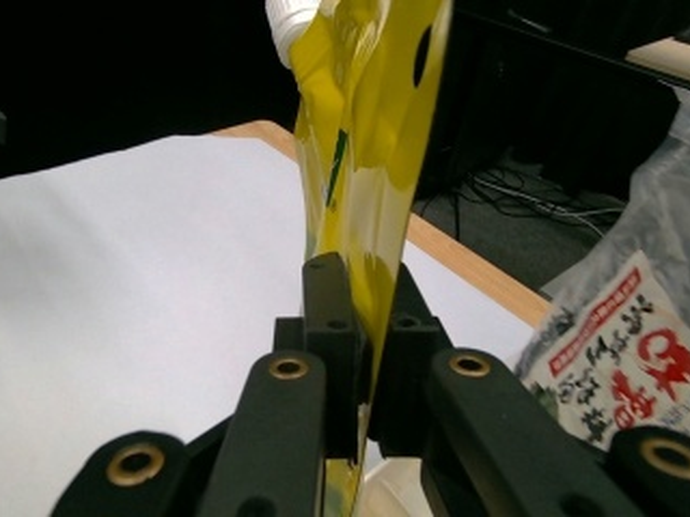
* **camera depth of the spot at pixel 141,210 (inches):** 21.1
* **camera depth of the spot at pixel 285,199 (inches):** 23.6
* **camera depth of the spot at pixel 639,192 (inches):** 9.8
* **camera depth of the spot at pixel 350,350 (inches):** 3.1
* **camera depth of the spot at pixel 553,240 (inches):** 73.1
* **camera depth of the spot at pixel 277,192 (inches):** 23.8
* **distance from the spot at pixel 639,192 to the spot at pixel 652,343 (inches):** 3.1
